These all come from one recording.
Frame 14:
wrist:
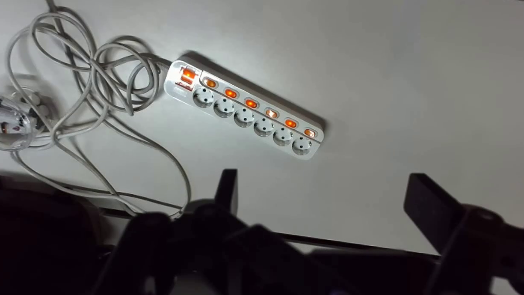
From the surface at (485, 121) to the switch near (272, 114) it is 42 cm.
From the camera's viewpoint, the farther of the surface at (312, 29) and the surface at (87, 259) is the surface at (87, 259).
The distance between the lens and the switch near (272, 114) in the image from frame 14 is 60 cm.
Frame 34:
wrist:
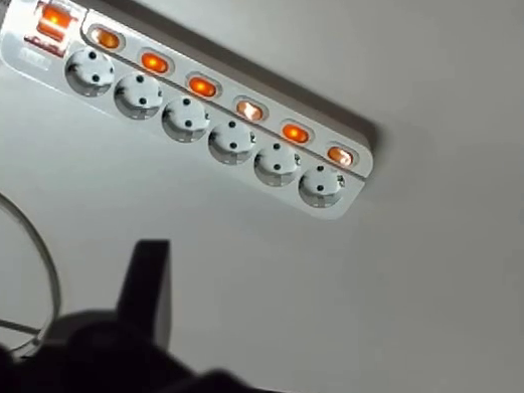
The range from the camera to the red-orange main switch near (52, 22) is 56 cm.
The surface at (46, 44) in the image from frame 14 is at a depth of 59 cm.
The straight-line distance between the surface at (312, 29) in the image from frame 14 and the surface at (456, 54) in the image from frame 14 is 26 cm.
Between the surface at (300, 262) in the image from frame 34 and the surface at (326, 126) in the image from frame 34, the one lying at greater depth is the surface at (300, 262) in the image from frame 34.
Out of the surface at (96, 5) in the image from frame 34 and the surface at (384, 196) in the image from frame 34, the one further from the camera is the surface at (384, 196) in the image from frame 34.
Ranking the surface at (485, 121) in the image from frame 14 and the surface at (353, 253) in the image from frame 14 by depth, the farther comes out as the surface at (485, 121) in the image from frame 14.
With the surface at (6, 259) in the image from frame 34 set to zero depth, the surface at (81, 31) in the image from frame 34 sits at -14 cm.
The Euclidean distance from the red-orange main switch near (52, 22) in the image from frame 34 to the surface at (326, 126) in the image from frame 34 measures 23 cm.
